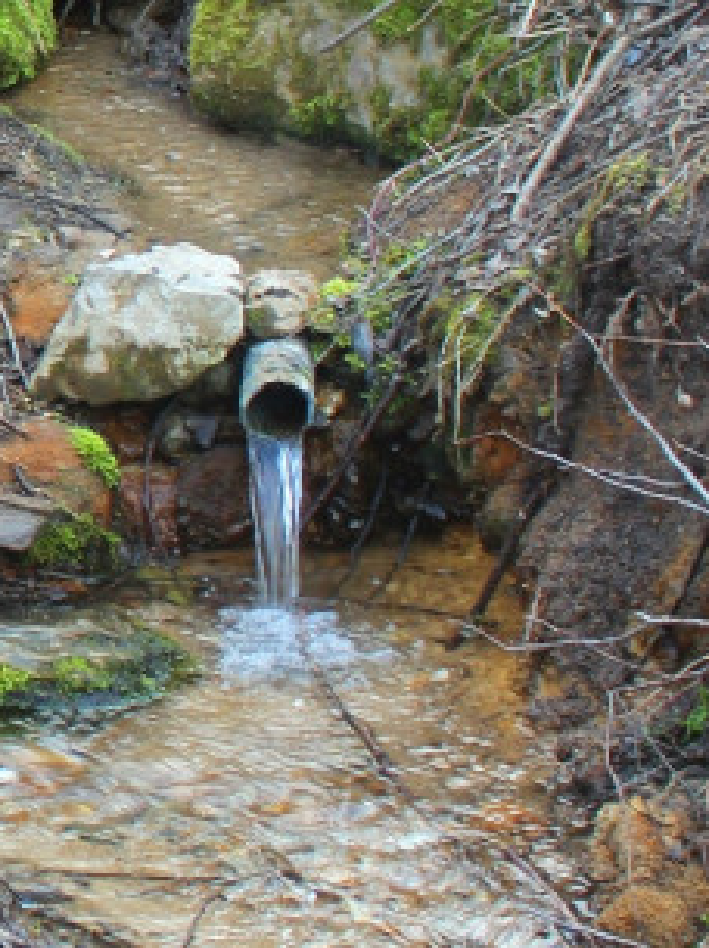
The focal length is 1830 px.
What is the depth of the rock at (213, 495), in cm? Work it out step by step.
Edges: (216, 446), (216, 547)
Actual size ≈ 37.4 cm
Size in pixels = 547 - 446 = 101 px
Distance from the camera = focal length · actual size / size in pixels = 1830 · 37.4 / 101 = 677.6 cm
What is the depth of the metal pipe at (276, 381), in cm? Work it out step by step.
Edges: (278, 338), (278, 437)
Actual size ≈ 35.8 cm
Size in pixels = 437 - 338 = 99 px
Distance from the camera = focal length · actual size / size in pixels = 1830 · 35.8 / 99 = 661.8 cm
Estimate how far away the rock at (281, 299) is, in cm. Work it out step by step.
Edges: (243, 303), (318, 303)
Actual size ≈ 27.4 cm
Size in pixels = 318 - 243 = 75 px
Distance from the camera = focal length · actual size / size in pixels = 1830 · 27.4 / 75 = 668.6 cm
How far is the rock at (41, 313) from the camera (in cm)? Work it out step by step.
Edges: (38, 271), (38, 347)
Actual size ≈ 30.2 cm
Size in pixels = 347 - 271 = 76 px
Distance from the camera = focal length · actual size / size in pixels = 1830 · 30.2 / 76 = 727.2 cm
